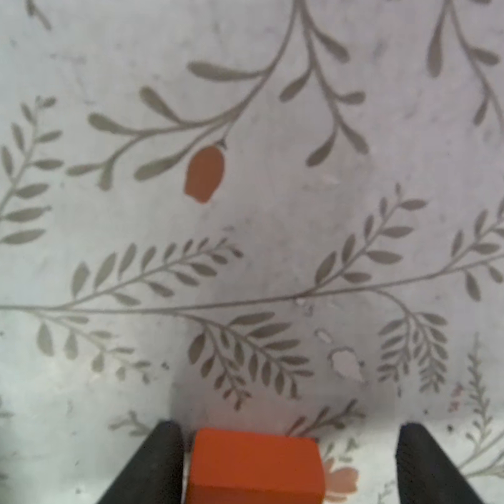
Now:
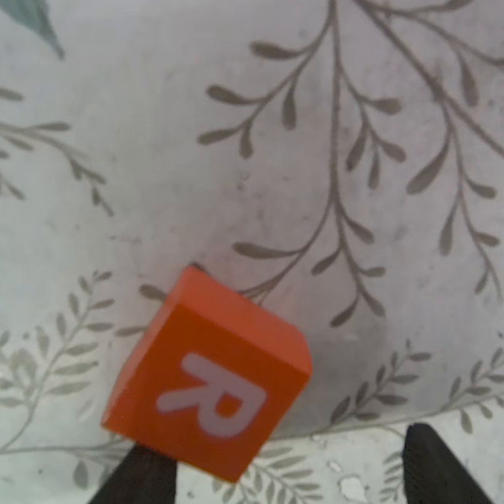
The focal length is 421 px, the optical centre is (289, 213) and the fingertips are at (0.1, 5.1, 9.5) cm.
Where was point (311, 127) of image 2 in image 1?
out of view
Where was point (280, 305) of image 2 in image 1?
[246, 138]
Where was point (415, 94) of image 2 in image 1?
out of view
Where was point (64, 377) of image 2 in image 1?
[16, 224]
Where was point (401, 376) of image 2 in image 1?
[393, 229]
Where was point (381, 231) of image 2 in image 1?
[357, 46]
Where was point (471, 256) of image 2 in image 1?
[466, 79]
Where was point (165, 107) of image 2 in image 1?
out of view
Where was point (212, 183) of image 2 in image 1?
out of view
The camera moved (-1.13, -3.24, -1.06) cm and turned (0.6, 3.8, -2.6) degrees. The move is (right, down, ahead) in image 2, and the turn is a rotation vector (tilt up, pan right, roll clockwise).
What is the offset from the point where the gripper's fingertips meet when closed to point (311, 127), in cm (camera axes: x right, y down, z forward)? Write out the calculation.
Match in image 1: out of view, so can't triangulate
Depth by eye ≈ 8.5 cm
Right of the camera = (x - centre x) · depth / focal length = (311 - 289) · 8.5 / 421 = 0.4 cm
Down from the camera = (y - centre y) · depth / focal length = (127 - 213) · 8.5 / 421 = -1.7 cm
From the fingertips = (right, down, depth) - fingertips = (0.4, -1.7, 8.5) - (0.1, 5.1, 9.5) = (0.3, -6.8, -1.0) cm
Would closing now pinch that exact spot? no
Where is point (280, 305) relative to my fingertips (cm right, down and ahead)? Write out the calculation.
Match in image 1: (246, 138)
Lens distortion: small
With the camera's turn undone = (246, 138) rotated by (-0.6, -3.8, 2.6) degrees = (221, 139)
Shift in y = 139 - 305 = -166 px
Pixels from centre = 139 - 213 = -74 px
Depth = (focal length · move down - pixels from centre · move ahead) / shift = (421 · (-3.24) - (-74) · (-1.06)) / (-166) = (-1364.04 - 78.44) / (-166) = -1442.48 / (-166) = 8.7 cm
Right of the camera = (x - centre x) · depth / focal length = (280 - 289) · 8.7 / 421 = -0.2 cm
Down from the camera = (y - centre y) · depth / focal length = (305 - 213) · 8.7 / 421 = 1.9 cm
From the fingertips = (right, down, depth) - fingertips = (-0.2, 1.9, 8.7) - (0.1, 5.1, 9.5) = (-0.3, -3.2, -0.8) cm
Would closing now pinch that exact spot? no
